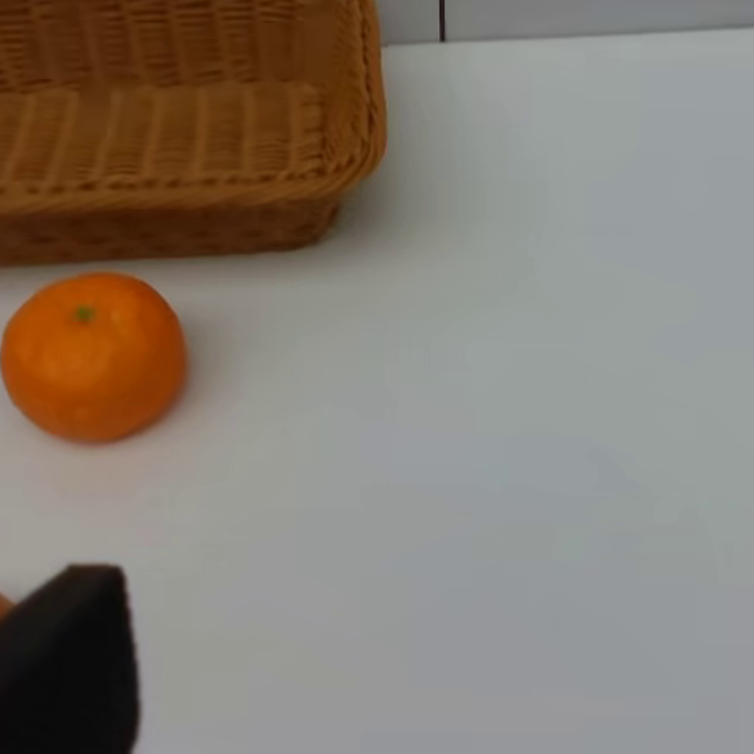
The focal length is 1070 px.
In which lateral direction, left or right, does the orange at 92,354 sit relative to the gripper? Answer in a sentence. -> That's left.
Would a 17 cm advance of the TCP along its approach vector fall short of the orange at 92,354? -> Yes
